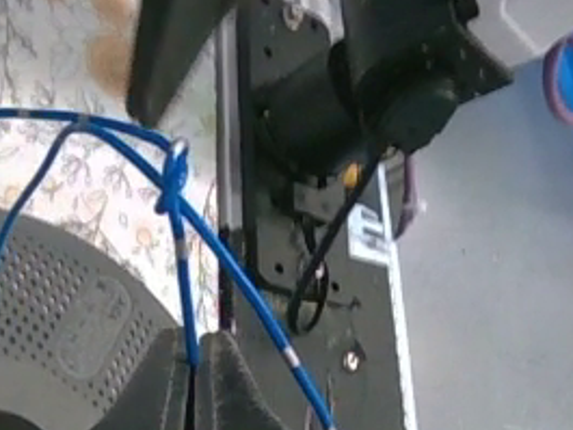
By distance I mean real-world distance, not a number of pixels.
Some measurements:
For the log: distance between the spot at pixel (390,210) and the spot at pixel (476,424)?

13.9 centimeters.

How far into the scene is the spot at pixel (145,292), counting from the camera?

35.2 centimeters.

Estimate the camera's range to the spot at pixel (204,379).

11.6 centimeters.

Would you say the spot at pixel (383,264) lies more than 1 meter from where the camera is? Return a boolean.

False

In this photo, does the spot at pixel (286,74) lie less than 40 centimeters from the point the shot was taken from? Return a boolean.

False

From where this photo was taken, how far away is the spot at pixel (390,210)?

58.9 centimeters.

